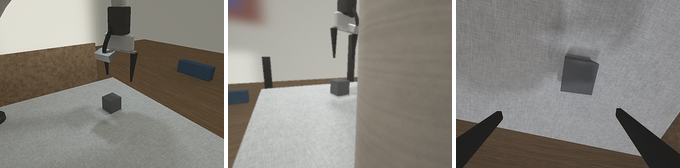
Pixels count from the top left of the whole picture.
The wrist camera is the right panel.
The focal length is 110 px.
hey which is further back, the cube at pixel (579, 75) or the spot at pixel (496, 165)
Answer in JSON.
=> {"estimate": "spot at pixel (496, 165)"}
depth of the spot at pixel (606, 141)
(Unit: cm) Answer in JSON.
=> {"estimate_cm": 29.5}
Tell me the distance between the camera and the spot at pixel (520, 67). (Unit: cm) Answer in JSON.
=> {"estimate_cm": 22.4}
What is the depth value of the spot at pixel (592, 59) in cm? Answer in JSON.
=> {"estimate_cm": 22.2}
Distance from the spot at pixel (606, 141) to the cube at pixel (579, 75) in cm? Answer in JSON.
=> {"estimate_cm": 22.6}
